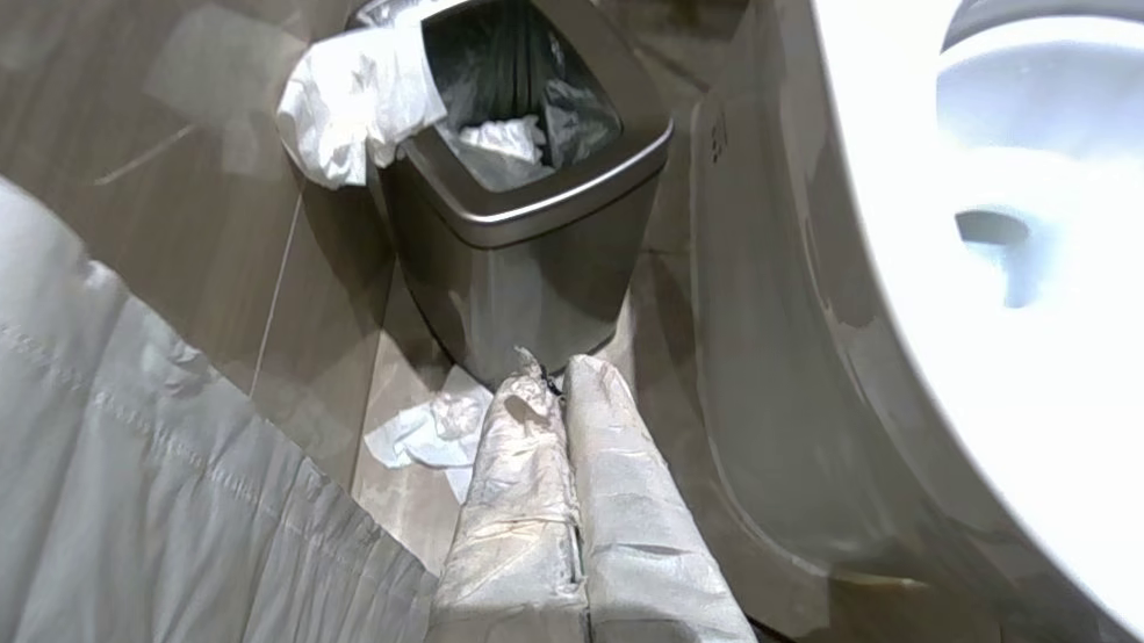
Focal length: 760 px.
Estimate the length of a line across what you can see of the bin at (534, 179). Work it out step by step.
Actual size ≈ 21.3 cm
Opposite edges: (382, 201), (663, 162)
Apparent size = sqrt((663 - 382)^2 + (201 - 162)^2) = 284 px
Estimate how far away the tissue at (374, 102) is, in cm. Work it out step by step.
Actual size ≈ 10.5 cm
Opposite edges: (280, 132), (435, 84)
Apparent size = sqrt((435 - 280)^2 + (132 - 84)^2) = 162 px
Distance = focal length * actual size / apparent size = 760 * 10.5 / 162 = 49.3 cm
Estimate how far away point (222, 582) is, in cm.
22.7
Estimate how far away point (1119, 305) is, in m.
0.49
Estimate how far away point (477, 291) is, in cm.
58.7
